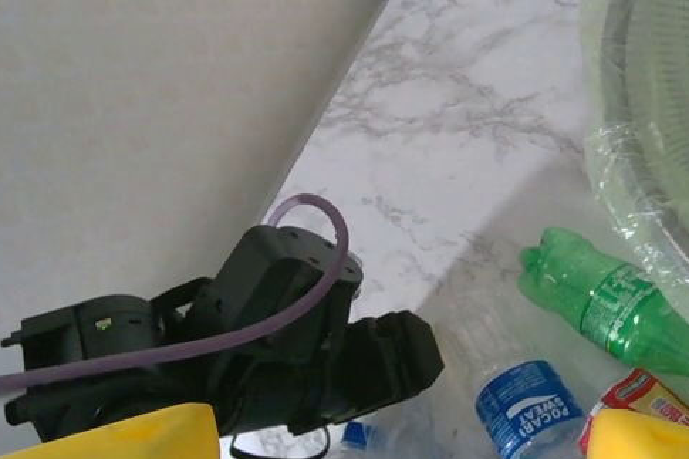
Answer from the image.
My fingers vs the green bottle: how far apart, left to right? [inches] Answer in a sentence.
Compared with the fingertips, the green bottle sits off to the side by 5.2 inches right.
Along the approach vector, what's the offset from the TCP to the green bottle? [inches] Answer in a sentence.
In the gripper's forward direction, the gap from the tips to the green bottle measures 9.7 inches.
Along the line the hand is pointing, how far ahead of the fingertips does the snack package lie? [inches] Answer in a sentence.
The fingertips would draw level with the snack package after a forward move of 7.7 inches.
In order to align with the snack package, should the arm translate left or right? Answer in a sentence.
Compared with the jaws, the snack package is off to the right.
